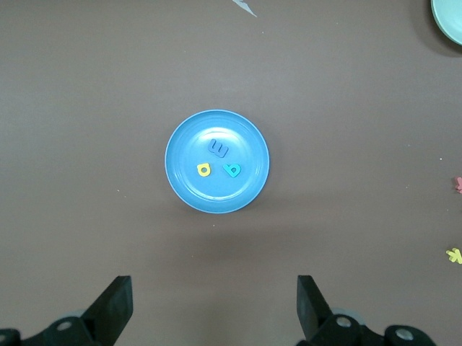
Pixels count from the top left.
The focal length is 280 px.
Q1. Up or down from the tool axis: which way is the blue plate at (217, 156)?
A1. up

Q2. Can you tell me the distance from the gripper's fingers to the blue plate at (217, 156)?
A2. 15.5 inches

